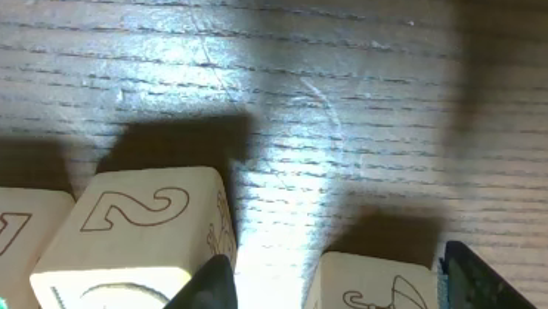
Along where the gripper points, the separation between its tips and the blue-topped cube @ (367, 303) is 0.9cm.
Centering the tool tip on the blue-topped cube @ (367, 303) calls for a sideways translation of 0.9cm right.
From the wrist cam's viewpoint, getting the tool on the blue-topped cube @ (367, 303) means going down.
